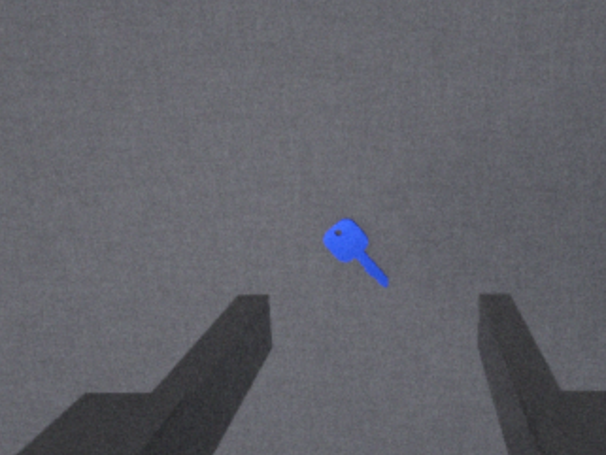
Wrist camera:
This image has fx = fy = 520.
More than 54 cm between the camera and the key at (353, 248)?
Options: No | Yes
Answer: No
Figure out the depth difference between the spot at pixel (63, 355) and the closer spot at pixel (340, 272)
Options: 5 cm | 3 cm
Answer: 5 cm
Report the depth value at the spot at pixel (286, 150).
Options: 55 cm | 27 cm
Answer: 27 cm
Tell me how far into the scene the spot at pixel (399, 340) sits, measured from the camera.
Options: 14 cm | 57 cm | 28 cm
Answer: 28 cm
Tell me the distance between the key at (353, 248) and the spot at pixel (63, 355).
Options: 18 cm | 8 cm | 12 cm | 5 cm
Answer: 18 cm
The spot at pixel (17, 68) — depth?
Options: 29 cm | 54 cm
Answer: 29 cm
